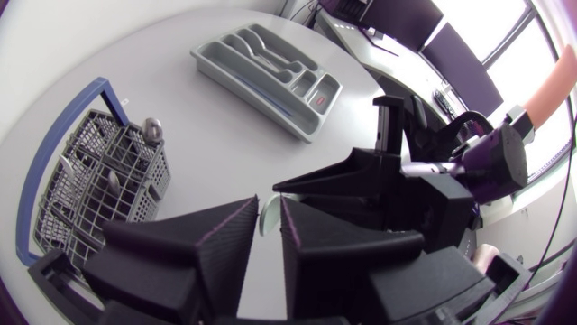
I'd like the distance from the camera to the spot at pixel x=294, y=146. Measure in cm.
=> Roughly 45.1 cm.
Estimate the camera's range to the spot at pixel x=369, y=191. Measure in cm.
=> 13.3 cm or so.
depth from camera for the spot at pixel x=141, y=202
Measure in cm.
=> 20.4 cm.
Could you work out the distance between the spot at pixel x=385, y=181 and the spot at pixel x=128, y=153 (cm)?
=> My estimate is 27.3 cm.
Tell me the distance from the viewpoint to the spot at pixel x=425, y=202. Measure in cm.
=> The spot at pixel x=425, y=202 sits about 11.0 cm away.
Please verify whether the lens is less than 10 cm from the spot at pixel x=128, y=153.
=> Nope
